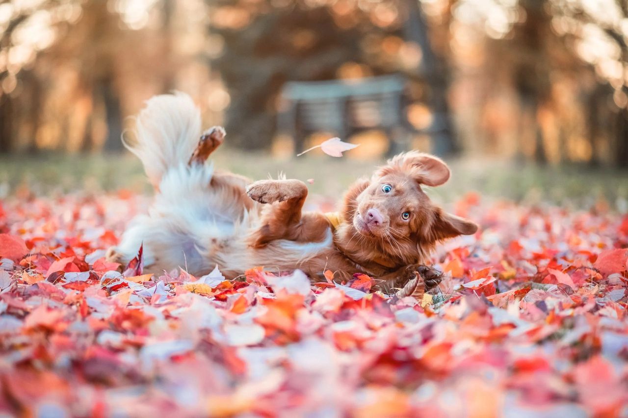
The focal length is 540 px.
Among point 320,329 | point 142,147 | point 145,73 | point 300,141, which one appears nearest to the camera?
point 320,329

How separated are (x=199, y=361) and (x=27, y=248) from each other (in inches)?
100

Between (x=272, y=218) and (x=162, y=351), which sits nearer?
(x=162, y=351)

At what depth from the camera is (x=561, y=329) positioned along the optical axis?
2266mm

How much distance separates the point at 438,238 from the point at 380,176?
0.57m

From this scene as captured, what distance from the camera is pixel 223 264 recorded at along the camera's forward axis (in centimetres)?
355

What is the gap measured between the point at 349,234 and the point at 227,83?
60.3 feet

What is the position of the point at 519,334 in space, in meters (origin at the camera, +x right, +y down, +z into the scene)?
(0.83, 0.51, 2.17)

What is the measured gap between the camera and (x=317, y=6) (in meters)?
20.9

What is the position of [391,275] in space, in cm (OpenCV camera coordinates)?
(50, 43, 346)

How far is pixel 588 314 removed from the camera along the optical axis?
2379mm

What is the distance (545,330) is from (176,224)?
8.18 feet

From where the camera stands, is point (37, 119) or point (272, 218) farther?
point (37, 119)

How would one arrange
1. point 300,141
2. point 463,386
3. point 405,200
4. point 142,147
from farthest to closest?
point 300,141, point 142,147, point 405,200, point 463,386

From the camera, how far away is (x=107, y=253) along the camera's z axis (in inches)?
145

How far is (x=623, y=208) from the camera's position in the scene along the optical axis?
6.61 m

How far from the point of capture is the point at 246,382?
1718 millimetres

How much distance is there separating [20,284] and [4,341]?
3.00 feet

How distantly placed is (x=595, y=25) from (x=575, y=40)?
1340 mm

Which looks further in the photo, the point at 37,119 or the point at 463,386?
the point at 37,119

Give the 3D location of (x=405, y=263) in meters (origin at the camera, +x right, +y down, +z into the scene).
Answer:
(0.60, 0.36, 3.51)

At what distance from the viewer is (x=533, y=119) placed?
574 inches

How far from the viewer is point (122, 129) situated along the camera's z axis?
18047 mm
